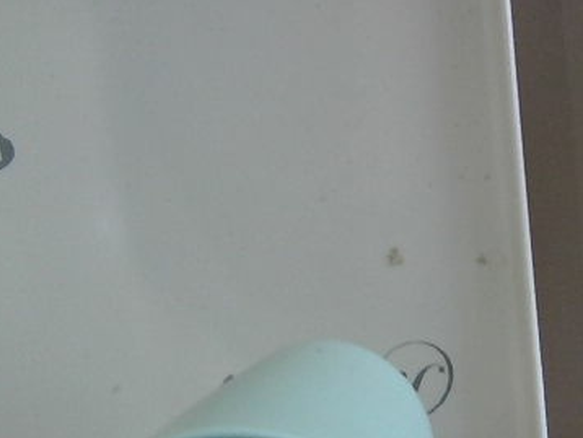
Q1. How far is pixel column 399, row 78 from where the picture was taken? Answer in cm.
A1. About 25.6 centimeters

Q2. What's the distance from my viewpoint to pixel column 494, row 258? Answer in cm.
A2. About 25.2 centimeters

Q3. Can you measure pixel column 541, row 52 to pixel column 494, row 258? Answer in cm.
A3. About 7.1 centimeters

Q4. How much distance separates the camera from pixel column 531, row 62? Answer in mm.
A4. About 244 millimeters

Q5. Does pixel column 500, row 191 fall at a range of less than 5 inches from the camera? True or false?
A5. False

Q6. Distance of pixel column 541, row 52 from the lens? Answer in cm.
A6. About 24.2 centimeters

